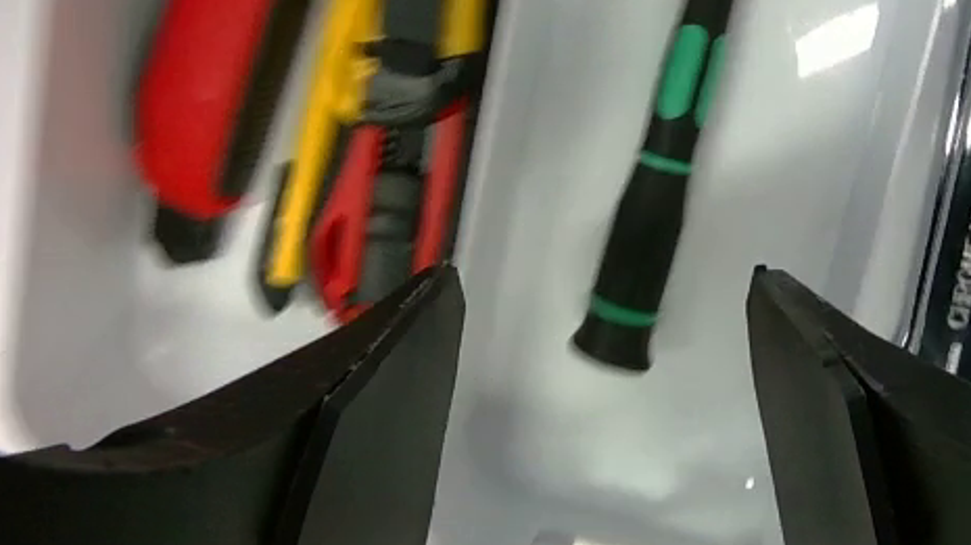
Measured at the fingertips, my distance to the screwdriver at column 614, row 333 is 4.0 cm.
